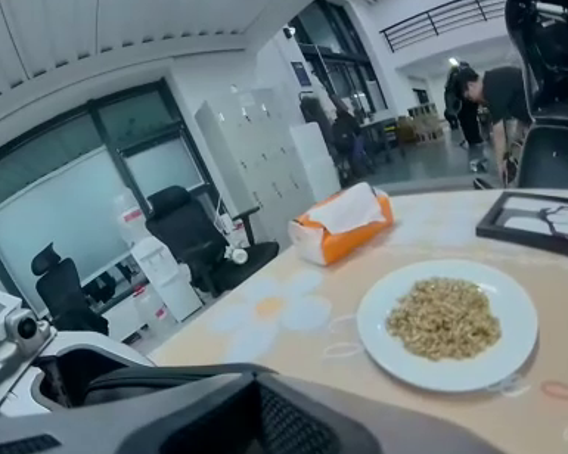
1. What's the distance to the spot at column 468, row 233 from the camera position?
Approximately 0.26 m.
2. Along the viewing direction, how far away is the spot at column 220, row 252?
1.53 m from the camera.
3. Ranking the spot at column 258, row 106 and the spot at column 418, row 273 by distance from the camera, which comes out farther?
I think the spot at column 258, row 106.
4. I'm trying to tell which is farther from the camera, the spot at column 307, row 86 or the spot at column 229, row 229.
It's the spot at column 307, row 86.
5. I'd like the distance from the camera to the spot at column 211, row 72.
I'd say 2.50 m.
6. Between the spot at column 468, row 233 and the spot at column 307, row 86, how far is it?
3.92 m or so.
